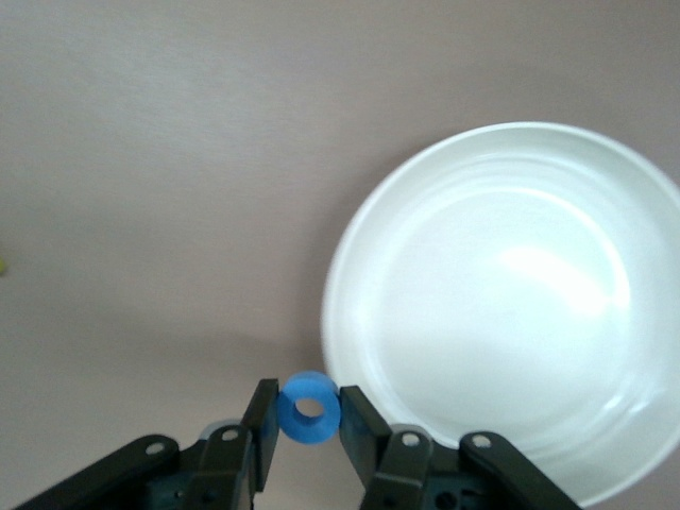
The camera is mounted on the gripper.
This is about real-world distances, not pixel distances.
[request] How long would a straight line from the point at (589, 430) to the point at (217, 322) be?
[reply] 21.4 cm.
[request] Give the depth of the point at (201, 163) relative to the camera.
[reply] 22.5 cm.
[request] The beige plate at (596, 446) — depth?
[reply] 22.1 cm.
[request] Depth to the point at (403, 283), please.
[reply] 22.1 cm.
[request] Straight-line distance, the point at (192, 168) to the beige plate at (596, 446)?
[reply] 26.8 cm.
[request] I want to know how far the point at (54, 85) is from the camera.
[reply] 22.3 cm.
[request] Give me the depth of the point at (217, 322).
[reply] 22.8 cm.
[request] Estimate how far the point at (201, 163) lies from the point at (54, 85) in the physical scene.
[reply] 9.1 cm.
